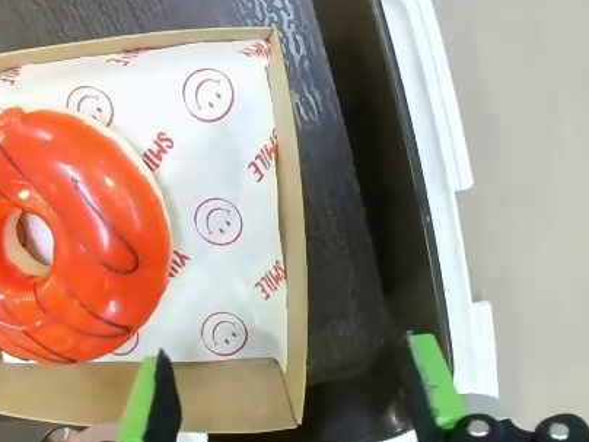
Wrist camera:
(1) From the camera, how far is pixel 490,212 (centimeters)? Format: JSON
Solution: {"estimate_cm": 42.1}
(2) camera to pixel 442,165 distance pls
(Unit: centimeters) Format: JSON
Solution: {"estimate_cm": 39.1}
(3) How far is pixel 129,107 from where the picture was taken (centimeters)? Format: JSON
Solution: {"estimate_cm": 14.3}
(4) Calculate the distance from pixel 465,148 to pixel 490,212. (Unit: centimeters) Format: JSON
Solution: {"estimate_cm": 7.0}
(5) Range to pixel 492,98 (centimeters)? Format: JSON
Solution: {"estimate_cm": 39.6}
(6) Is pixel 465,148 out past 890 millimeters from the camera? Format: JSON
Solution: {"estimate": false}
